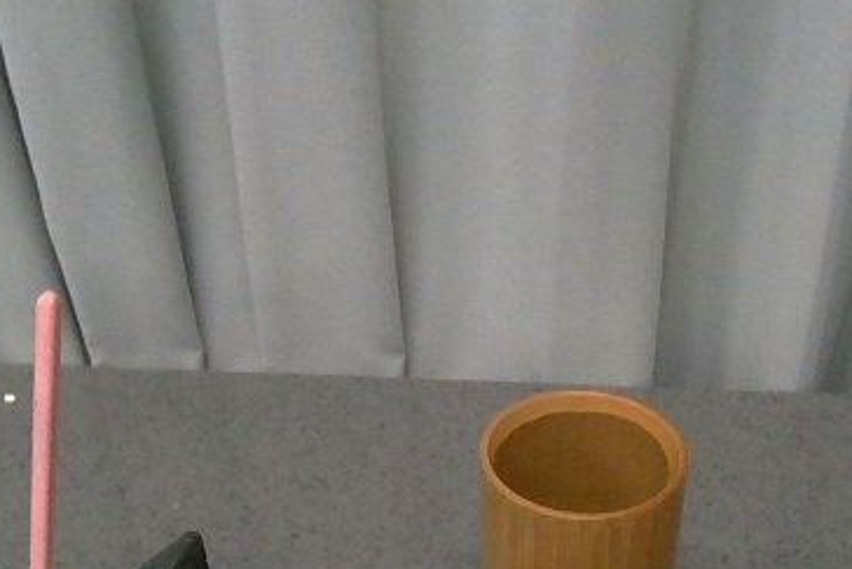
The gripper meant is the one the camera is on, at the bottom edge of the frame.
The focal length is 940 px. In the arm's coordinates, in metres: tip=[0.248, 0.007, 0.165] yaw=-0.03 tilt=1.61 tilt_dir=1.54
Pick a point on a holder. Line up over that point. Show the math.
Holder: at (583, 565)
Where the gripper would land: below the picture
Offset right in the picture: about 0.019 m
Offset up in the picture: about 0.186 m
Picture right, in the arm's axes = (cos(yaw), sin(yaw)) = (cos(-0.03), sin(-0.03)) = (1.000, -0.030)
Picture up, in the arm's axes = (-sin(yaw), cos(yaw)) = (0.030, 1.000)
Move = offset right * picture right + offset up * picture up = 0.019 * (1.000, -0.030) + 0.186 * (0.030, 1.000) = (0.025, 0.185) m
Target = tip + move = (0.248, 0.007) + (0.025, 0.185) = (0.273, 0.192) m
Distance to move = sqrt(0.025^2 + 0.185^2) = 0.187 m
Lined up to begin with (within 0.02 m)? 0.187 >= 0.02, so no
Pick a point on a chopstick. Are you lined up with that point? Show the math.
Chopstick: at (43, 464)
Where the gripper would land: below the picture
Offset right in the picture: about -0.146 m
Offset up in the picture: about 0.151 m
Picture right, in the arm's axes = (cos(yaw), sin(yaw)) = (cos(-0.03), sin(-0.03)) = (1.000, -0.030)
Picture up, in the arm's axes = (-sin(yaw), cos(yaw)) = (0.030, 1.000)
Move = offset right * picture right + offset up * picture up = -0.146 * (1.000, -0.030) + 0.151 * (0.030, 1.000) = (-0.141, 0.155) m
Target = tip + move = (0.248, 0.007) + (-0.141, 0.155) = (0.107, 0.162) m
Distance to move = sqrt((-0.141)^2 + 0.155^2) = 0.210 m
Lined up (within 0.02 m)? 0.210 >= 0.02, so no
